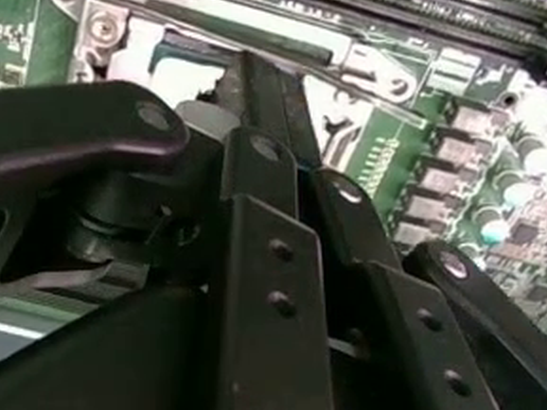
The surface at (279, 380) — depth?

roughly 0.075 m

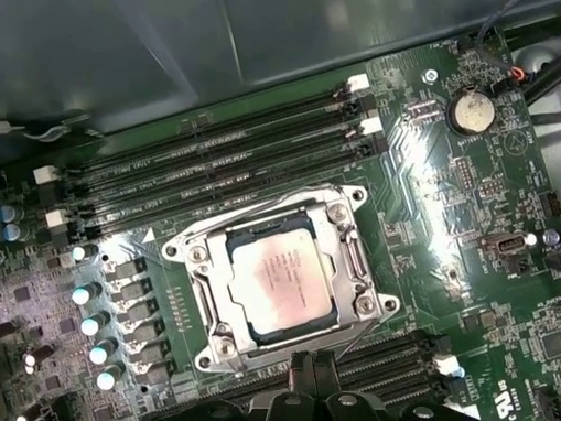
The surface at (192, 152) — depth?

roughly 0.213 m

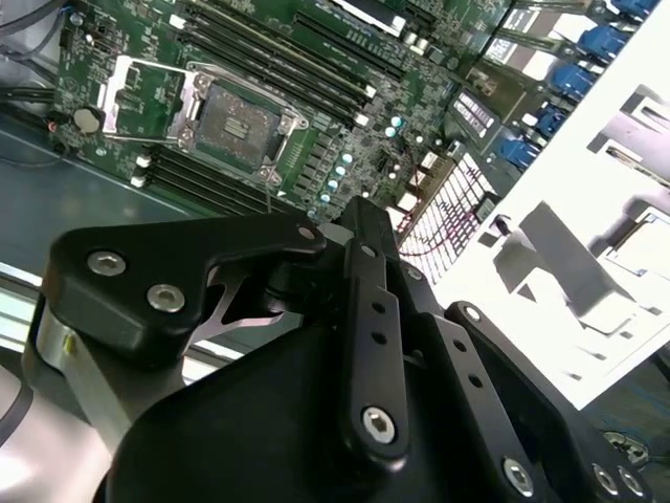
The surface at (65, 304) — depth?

roughly 0.071 m

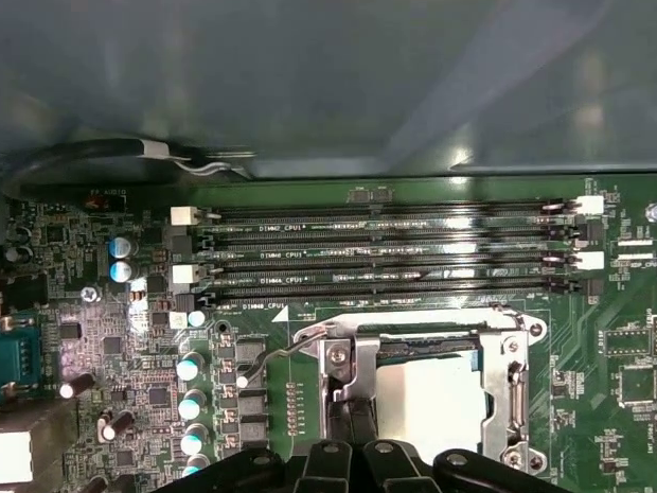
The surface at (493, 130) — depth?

roughly 0.108 m

